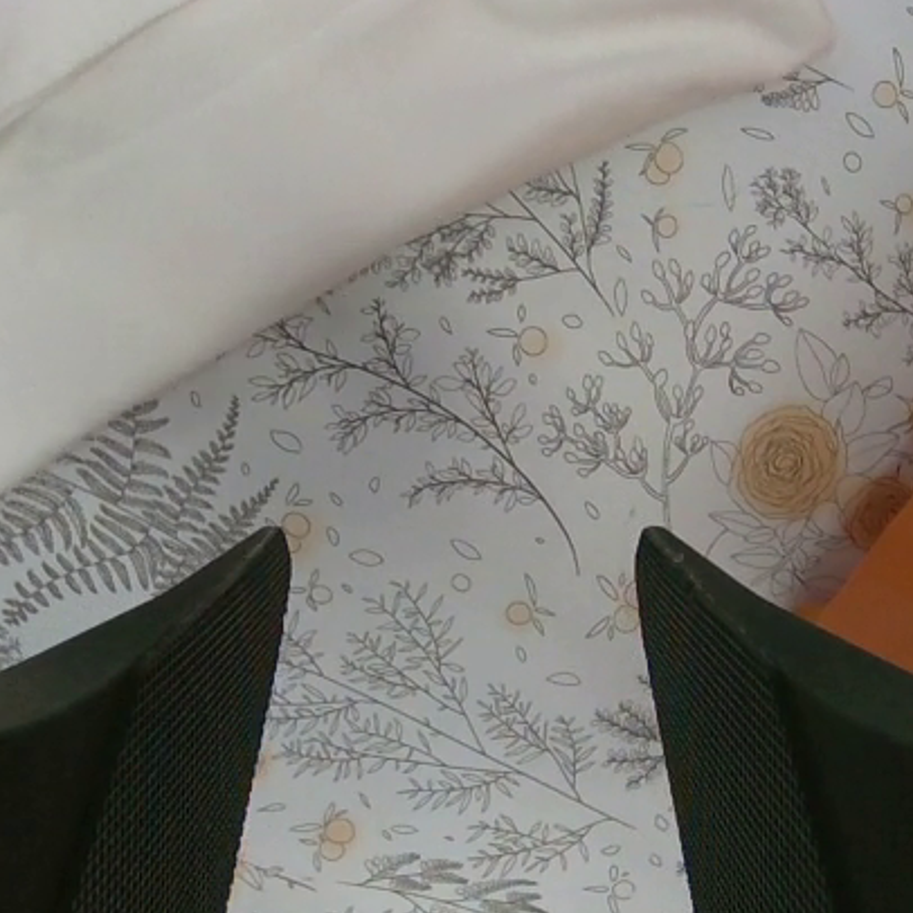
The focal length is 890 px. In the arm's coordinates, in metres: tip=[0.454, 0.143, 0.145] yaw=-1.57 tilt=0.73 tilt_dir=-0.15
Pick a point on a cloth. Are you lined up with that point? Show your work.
Cloth: pixel (475, 34)
Spot straight below the gripper: (410, 430)
Offset right in the image ≈ 0.020 m
Offset up in the image ≈ 0.117 m
Image right, in the arm's axes = (cos(yaw), sin(yaw)) = (cos(-1.57), sin(-1.57)) = (0.001, -1.000)
Image up, in the arm's axes = (-sin(yaw), cos(yaw)) = (1.000, 0.001)
Move = offset right × image right + offset up × image up = 0.020 × (0.001, -1.000) + 0.117 × (1.000, 0.001) = (0.117, -0.020) m
Goal = tip + move = (0.454, 0.143) + (0.117, -0.020) = (0.571, 0.123) m
Length of the move = √(0.117² + (-0.020)²) = 0.119 m
Lined up (within 0.02 m)? 0.119 ≥ 0.02, so no
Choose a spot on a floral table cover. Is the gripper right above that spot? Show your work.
Floral table cover: pixel (725, 331)
Spot straight below the gripper: (410, 430)
Offset right in the image ≈ 0.101 m
Offset up in the image ≈ 0.030 m
Image right, in the arm's axes = (cos(yaw), sin(yaw)) = (cos(-1.57), sin(-1.57)) = (0.001, -1.000)
Image up, in the arm's axes = (-sin(yaw), cos(yaw)) = (1.000, 0.001)
Move = offset right × image right + offset up × image up = 0.101 × (0.001, -1.000) + 0.030 × (1.000, 0.001) = (0.030, -0.101) m
Goal = tip + move = (0.454, 0.143) + (0.030, -0.101) = (0.484, 0.042) m
Length of the move = √(0.030² + (-0.101)²) = 0.105 m
Lined up (within 0.02 m)? 0.105 ≥ 0.02, so no
